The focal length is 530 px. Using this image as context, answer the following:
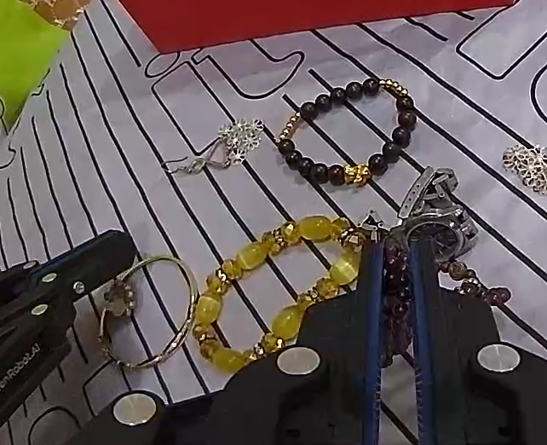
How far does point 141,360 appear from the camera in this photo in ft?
0.776

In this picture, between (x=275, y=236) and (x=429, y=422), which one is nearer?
(x=429, y=422)

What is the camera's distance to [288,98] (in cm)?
26.2

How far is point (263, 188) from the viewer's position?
246 millimetres

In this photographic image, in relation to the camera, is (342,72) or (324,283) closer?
(324,283)

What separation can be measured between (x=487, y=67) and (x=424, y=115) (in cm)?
3.7

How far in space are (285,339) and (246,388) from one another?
13.4cm

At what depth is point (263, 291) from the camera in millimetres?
224

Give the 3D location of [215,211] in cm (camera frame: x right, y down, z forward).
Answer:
(-2.8, -0.5, 25.4)

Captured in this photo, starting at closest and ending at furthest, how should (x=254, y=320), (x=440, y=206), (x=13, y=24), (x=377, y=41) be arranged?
(x=440, y=206) → (x=254, y=320) → (x=377, y=41) → (x=13, y=24)

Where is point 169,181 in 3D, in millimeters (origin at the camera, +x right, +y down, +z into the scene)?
(-55, -20, 277)

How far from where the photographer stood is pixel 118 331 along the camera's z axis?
250 mm

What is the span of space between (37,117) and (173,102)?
0.463ft

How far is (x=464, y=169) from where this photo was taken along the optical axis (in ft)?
0.662

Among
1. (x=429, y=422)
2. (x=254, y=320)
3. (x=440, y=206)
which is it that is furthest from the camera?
(x=254, y=320)

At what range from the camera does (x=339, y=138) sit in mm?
238

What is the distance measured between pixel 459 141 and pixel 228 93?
0.133m

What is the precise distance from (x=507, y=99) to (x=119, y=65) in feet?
0.863

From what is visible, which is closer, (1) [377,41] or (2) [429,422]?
(2) [429,422]

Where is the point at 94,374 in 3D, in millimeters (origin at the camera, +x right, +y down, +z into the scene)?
(-91, 77, 247)

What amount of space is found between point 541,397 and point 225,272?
0.590 ft

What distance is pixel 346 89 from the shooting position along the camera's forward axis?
0.792 feet

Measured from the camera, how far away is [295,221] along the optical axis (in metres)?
0.227
